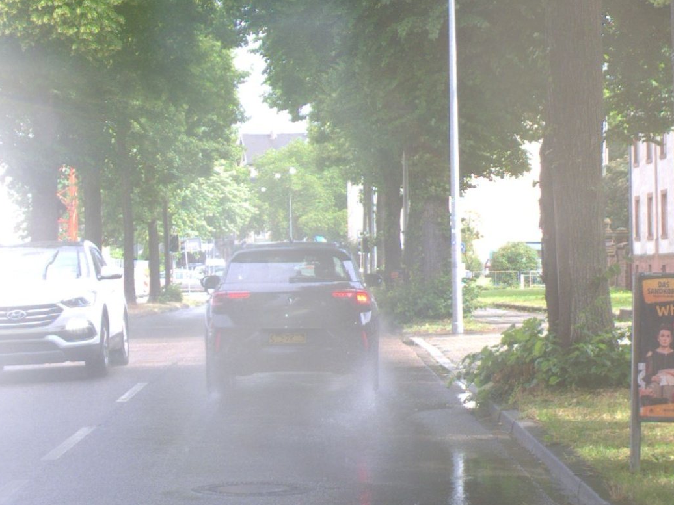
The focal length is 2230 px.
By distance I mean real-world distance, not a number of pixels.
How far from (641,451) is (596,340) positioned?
474 cm

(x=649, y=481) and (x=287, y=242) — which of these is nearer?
(x=649, y=481)

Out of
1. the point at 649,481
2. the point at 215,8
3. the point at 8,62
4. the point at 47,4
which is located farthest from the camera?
the point at 215,8

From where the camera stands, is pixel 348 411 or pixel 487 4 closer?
pixel 348 411

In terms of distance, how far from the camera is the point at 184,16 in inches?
2282

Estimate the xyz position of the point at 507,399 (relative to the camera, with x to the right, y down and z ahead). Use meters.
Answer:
(1.48, 1.27, 19.28)

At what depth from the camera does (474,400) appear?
21.0 meters

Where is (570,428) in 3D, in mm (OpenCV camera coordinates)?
(1703, 1277, 16251)

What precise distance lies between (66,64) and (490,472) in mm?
29080

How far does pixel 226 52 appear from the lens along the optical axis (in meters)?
63.2

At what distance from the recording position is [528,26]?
141 ft

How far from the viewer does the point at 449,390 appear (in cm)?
2165

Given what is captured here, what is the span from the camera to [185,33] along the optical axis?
57.2 metres

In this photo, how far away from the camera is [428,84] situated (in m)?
43.9

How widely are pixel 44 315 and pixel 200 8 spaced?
103 feet

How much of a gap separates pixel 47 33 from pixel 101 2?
1.18 m

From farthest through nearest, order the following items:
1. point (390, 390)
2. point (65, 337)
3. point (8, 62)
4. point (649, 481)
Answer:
point (8, 62) > point (65, 337) > point (390, 390) > point (649, 481)

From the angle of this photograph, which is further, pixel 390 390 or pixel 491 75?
pixel 491 75

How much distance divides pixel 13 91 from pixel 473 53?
13.7 meters

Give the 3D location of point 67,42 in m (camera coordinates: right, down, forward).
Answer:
(-5.64, -4.37, 46.76)

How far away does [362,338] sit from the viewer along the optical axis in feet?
71.1

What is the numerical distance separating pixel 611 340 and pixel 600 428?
3144 millimetres

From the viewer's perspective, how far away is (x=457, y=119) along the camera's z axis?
43.4 metres
